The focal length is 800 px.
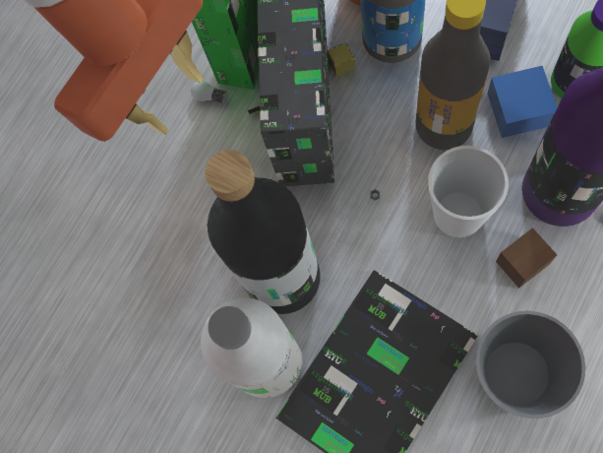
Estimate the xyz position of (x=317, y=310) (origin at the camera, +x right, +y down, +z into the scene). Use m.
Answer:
(0.016, 0.083, 0.793)

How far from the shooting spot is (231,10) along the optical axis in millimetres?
731

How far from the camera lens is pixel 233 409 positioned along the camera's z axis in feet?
2.538

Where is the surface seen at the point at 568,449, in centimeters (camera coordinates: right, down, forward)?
(24.3, 20.3, 73.4)

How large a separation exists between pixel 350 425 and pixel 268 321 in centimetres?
17.9

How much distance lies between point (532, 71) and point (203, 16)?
1.094ft

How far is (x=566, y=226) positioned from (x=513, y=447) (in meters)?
0.220

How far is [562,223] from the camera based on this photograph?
783mm

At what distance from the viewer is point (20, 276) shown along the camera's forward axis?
0.834m

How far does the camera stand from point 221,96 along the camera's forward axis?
85.3 cm

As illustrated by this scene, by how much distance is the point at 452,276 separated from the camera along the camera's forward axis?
31.10 inches

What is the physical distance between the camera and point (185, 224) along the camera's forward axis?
32.79 inches

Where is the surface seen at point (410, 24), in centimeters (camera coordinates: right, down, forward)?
(10.9, -20.2, 79.6)

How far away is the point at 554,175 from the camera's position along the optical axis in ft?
2.288

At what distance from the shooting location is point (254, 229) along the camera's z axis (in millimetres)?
583
